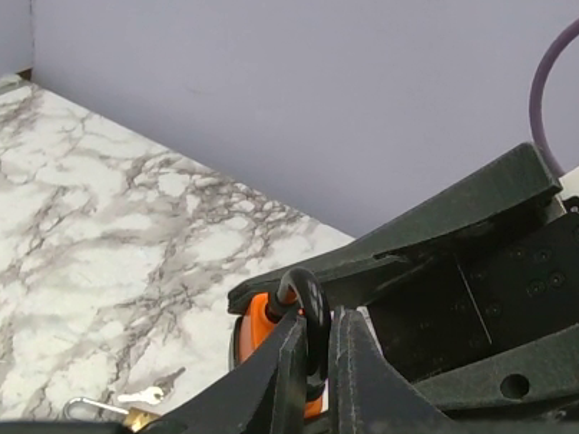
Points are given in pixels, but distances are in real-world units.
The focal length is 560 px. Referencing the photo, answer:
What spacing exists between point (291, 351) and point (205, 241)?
57.7 centimetres

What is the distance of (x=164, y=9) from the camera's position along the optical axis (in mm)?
778

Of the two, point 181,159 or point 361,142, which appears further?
point 181,159

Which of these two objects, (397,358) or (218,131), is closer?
(397,358)

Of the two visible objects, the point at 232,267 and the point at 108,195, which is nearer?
the point at 232,267

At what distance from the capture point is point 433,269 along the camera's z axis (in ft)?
0.734

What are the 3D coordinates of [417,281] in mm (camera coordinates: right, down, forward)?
(54, 27, 230)

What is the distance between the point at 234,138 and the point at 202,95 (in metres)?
0.072

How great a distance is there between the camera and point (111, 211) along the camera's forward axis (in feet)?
2.208

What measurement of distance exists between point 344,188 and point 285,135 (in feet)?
0.359

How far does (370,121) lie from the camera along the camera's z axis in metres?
0.735

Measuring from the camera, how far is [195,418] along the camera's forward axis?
7.8 cm

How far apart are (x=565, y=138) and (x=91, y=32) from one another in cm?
65.7

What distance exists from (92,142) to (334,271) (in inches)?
25.84

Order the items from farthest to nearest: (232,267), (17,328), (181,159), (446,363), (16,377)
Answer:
1. (181,159)
2. (232,267)
3. (17,328)
4. (16,377)
5. (446,363)

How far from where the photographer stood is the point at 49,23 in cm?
85.7

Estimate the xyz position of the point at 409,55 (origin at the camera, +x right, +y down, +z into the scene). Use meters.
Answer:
(0.145, -0.195, 0.679)

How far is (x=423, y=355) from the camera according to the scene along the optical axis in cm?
22.4

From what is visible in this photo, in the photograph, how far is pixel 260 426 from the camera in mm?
75

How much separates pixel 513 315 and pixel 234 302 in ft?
0.338

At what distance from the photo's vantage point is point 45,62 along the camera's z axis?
0.893 meters

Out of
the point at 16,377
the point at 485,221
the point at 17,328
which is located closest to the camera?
the point at 485,221

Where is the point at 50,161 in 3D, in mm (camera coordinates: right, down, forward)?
(-287, -66, 717)
